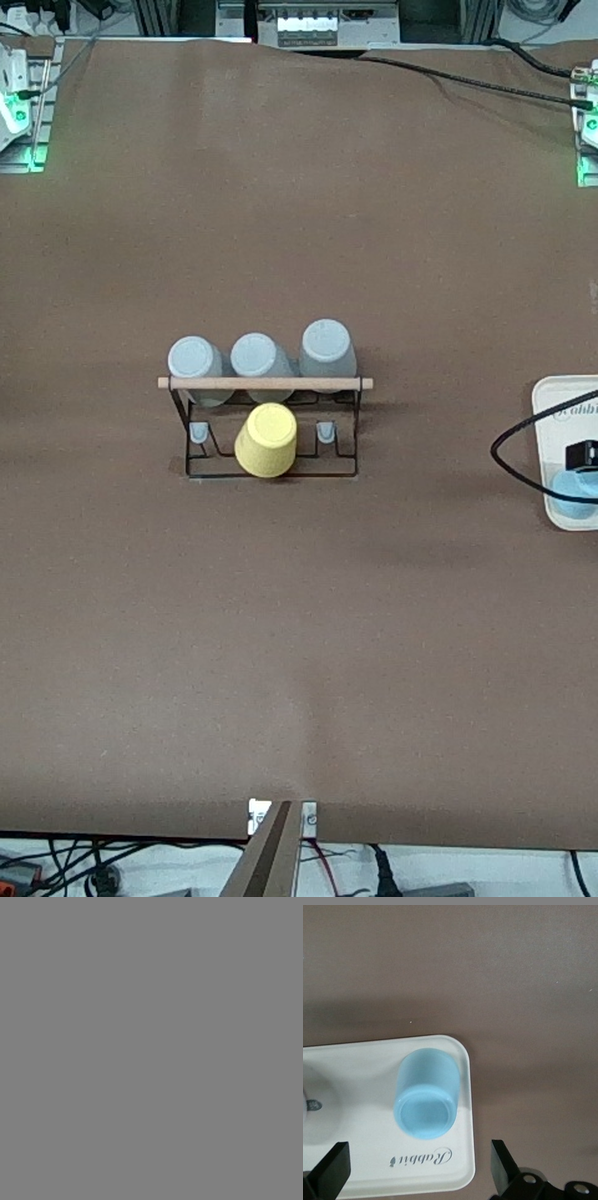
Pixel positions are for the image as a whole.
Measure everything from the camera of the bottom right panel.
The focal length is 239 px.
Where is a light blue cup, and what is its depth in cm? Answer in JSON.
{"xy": [425, 1096], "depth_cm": 20.5}
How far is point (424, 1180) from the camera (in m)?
0.337
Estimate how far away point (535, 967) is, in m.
0.255
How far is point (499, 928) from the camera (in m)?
0.243
